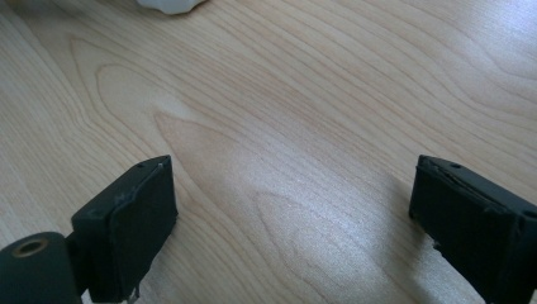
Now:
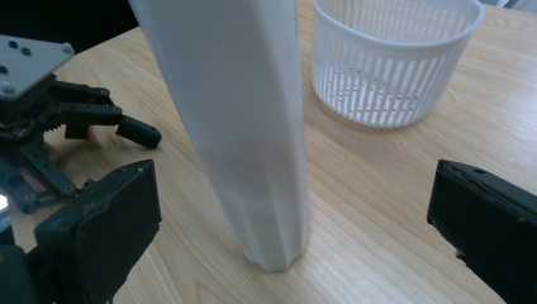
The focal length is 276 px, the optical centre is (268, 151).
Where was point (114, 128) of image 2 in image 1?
out of view
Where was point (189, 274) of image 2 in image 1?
[60, 29]
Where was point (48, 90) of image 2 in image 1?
out of view
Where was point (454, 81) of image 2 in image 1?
out of view
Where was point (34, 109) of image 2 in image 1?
out of view
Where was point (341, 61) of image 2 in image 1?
out of view
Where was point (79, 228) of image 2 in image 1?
on the gripper
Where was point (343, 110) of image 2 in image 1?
out of view
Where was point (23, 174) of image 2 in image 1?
out of view
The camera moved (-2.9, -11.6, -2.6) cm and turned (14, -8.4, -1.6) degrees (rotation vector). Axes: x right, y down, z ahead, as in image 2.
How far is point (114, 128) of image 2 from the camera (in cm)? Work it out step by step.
Match in image 1: out of view, so can't triangulate
Depth by eye ~ 31.1 cm
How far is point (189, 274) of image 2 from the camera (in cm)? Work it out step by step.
Match in image 1: (60, 29)
Lens distortion: small
Corrected for the turn = (60, 29) rotated by (-14, 8.4, 1.6) degrees = (131, 106)
Disparity in y = 106 - 274 = -168 px
Pixels from centre = 106 - 151 = -45 px
Depth = (focal length * move down - pixels from centre * move ahead) / disparity = (276 * (-11.6) - (-45) * (-2.6)) / (-168) = (-3201.6 - 117) / (-168) = -3318.6 / (-168) = 19.8 cm
